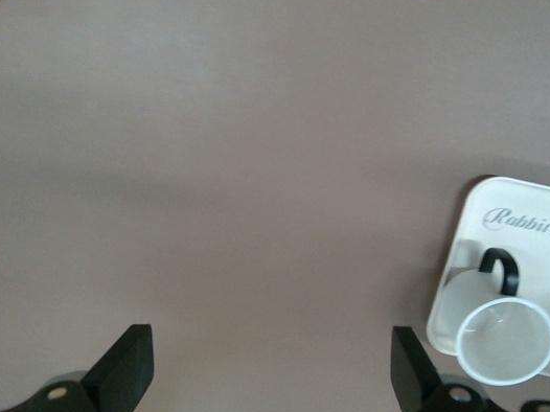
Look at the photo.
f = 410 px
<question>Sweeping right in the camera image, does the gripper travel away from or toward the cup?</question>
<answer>Toward.</answer>
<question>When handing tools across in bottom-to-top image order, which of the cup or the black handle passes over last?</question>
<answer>The black handle.</answer>
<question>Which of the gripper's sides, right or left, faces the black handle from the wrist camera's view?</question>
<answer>Right.</answer>
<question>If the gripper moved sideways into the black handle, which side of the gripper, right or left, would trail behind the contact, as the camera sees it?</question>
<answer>Left.</answer>
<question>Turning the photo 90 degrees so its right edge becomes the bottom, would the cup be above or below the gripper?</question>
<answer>Below.</answer>
